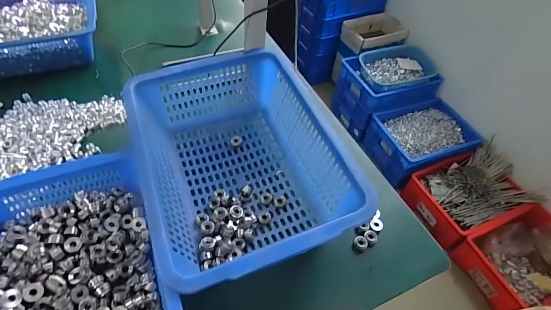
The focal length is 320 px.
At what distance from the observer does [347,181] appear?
1.410 feet

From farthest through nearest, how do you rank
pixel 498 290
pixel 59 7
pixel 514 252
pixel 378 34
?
pixel 378 34 > pixel 514 252 > pixel 498 290 > pixel 59 7

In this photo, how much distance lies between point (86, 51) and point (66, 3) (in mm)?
179

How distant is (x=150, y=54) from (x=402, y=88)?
121.7 cm

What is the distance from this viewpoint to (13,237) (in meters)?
0.39

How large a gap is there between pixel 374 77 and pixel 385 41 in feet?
0.90

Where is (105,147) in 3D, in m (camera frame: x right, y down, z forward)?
(-0.314, -0.013, 0.578)

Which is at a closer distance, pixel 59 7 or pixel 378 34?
pixel 59 7

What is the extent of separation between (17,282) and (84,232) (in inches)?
3.30

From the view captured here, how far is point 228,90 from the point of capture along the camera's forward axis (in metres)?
0.58

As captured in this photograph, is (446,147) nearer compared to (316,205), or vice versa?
(316,205)

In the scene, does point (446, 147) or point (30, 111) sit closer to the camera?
point (30, 111)

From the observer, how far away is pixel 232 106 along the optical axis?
0.61m

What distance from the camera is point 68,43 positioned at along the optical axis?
2.114 feet

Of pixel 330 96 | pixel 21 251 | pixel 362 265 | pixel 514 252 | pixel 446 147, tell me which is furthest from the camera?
pixel 330 96

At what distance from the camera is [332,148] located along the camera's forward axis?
0.45 m

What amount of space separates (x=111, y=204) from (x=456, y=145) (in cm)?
156.5

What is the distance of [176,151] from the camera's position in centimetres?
55.3

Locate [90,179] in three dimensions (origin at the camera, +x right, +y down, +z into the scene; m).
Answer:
(-0.271, 0.036, 0.456)

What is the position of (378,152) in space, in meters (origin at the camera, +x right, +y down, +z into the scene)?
(0.512, -0.012, 1.569)

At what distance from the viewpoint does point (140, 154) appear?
0.42 metres

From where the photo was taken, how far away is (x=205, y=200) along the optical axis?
51.0cm

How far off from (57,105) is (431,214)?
134.4cm
